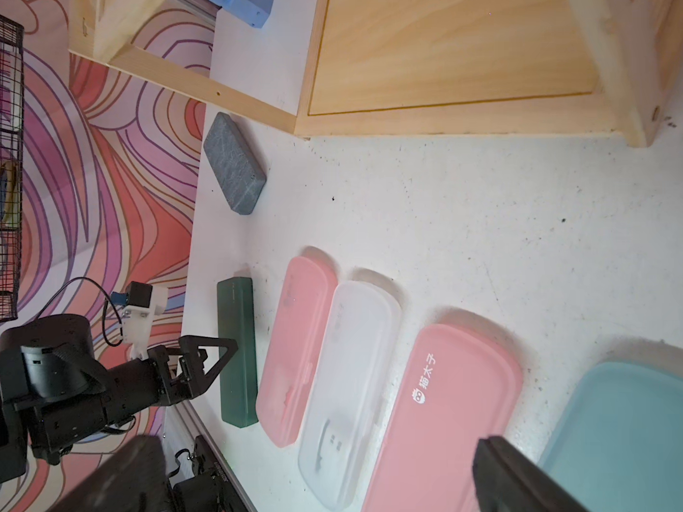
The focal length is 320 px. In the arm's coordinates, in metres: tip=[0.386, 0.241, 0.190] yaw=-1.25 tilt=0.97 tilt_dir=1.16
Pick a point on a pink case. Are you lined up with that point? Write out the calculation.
Pink case: at (308, 287)
Where the gripper would land if it went straight down: (522, 377)
Offset right in the image: about -0.214 m
Offset up in the image: about 0.065 m
Image right, in the arm's axes = (cos(yaw), sin(yaw)) = (cos(-1.25), sin(-1.25)) = (0.315, -0.949)
Image up, in the arm's axes = (-sin(yaw), cos(yaw)) = (0.949, 0.315)
Move = offset right * image right + offset up * image up = -0.214 * (0.315, -0.949) + 0.065 * (0.949, 0.315) = (-0.006, 0.224) m
Target = tip + move = (0.386, 0.241) + (-0.006, 0.224) = (0.380, 0.465) m
Length of the move = sqrt((-0.006)^2 + 0.224^2) = 0.224 m
Lined up (within 0.02 m)? 0.224 >= 0.02, so no
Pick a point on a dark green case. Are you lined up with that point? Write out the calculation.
Dark green case: at (234, 289)
Where the gripper would land if it went straight down: (522, 377)
Offset right in the image: about -0.368 m
Offset up in the image: about 0.070 m
Image right, in the arm's axes = (cos(yaw), sin(yaw)) = (cos(-1.25), sin(-1.25)) = (0.315, -0.949)
Image up, in the arm's axes = (-sin(yaw), cos(yaw)) = (0.949, 0.315)
Move = offset right * image right + offset up * image up = -0.368 * (0.315, -0.949) + 0.070 * (0.949, 0.315) = (-0.049, 0.371) m
Target = tip + move = (0.386, 0.241) + (-0.049, 0.371) = (0.337, 0.612) m
Length of the move = sqrt((-0.049)^2 + 0.371^2) = 0.374 m
Lined up (within 0.02 m)? 0.374 >= 0.02, so no
